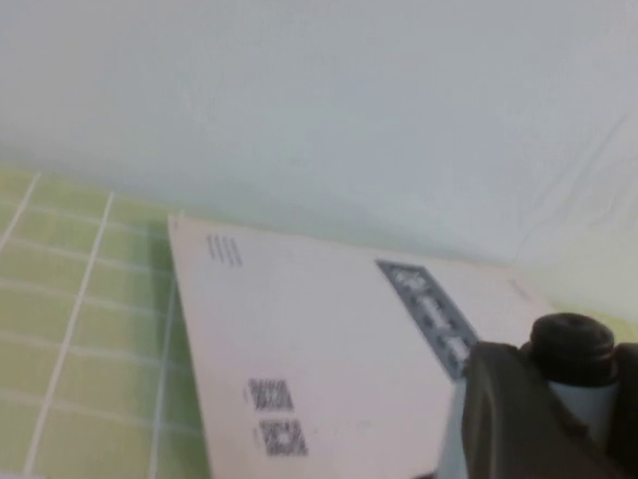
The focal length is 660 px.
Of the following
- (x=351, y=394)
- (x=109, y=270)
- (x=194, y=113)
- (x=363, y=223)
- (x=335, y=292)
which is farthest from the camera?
(x=363, y=223)

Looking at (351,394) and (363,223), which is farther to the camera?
(363,223)

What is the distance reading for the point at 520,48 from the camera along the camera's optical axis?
449 millimetres

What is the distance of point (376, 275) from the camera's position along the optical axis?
454 mm

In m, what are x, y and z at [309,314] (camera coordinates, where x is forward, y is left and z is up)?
(0.387, 0.005, -0.044)

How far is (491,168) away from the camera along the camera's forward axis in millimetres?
494

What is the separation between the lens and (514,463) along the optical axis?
7.5 cm

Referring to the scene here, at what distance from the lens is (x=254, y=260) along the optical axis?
420 millimetres

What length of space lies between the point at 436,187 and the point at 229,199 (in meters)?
0.15

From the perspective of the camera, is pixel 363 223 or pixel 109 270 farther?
pixel 363 223

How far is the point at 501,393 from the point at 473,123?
1.311ft

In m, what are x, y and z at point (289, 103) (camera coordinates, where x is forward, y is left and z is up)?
(0.454, 0.021, 0.093)

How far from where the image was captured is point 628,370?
101 mm

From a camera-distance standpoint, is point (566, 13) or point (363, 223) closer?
point (566, 13)

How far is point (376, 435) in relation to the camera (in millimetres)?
313

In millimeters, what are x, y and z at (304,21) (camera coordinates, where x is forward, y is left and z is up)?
(427, 9, 140)

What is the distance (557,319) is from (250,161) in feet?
1.23

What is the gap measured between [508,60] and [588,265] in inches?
7.66

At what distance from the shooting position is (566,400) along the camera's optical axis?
0.09 metres

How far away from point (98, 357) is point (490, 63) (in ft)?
1.03

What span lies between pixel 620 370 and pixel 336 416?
22.7 centimetres

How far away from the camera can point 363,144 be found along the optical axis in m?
0.47

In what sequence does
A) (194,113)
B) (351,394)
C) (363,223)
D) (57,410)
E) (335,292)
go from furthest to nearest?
1. (363,223)
2. (194,113)
3. (335,292)
4. (351,394)
5. (57,410)
